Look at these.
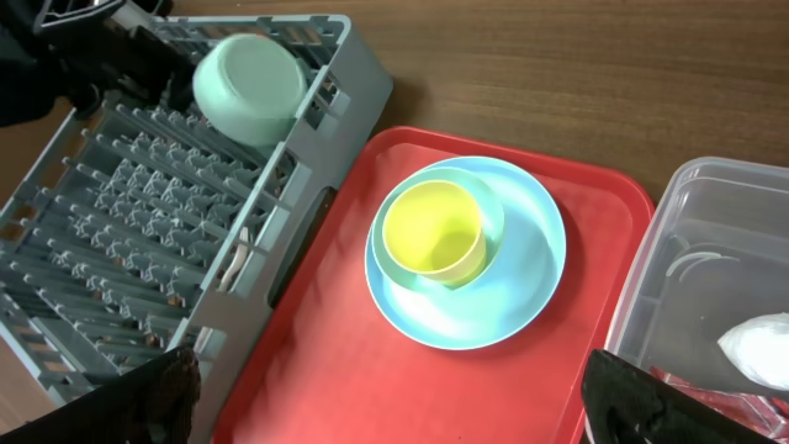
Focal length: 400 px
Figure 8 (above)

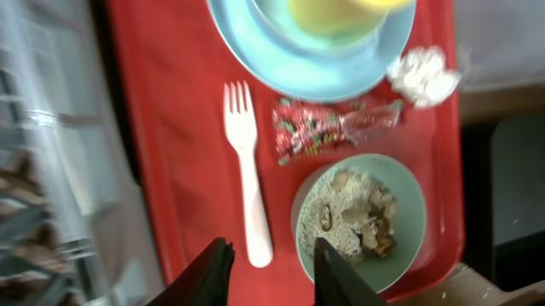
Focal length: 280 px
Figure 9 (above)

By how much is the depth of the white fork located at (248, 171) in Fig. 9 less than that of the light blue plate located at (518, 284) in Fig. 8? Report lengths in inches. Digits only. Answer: 4
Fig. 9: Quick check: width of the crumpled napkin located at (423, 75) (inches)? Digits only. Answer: 2
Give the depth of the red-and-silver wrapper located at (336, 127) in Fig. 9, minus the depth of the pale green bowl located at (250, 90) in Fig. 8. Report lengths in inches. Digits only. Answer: -6
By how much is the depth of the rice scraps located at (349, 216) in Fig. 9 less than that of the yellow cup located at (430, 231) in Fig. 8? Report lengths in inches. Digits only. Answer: 4
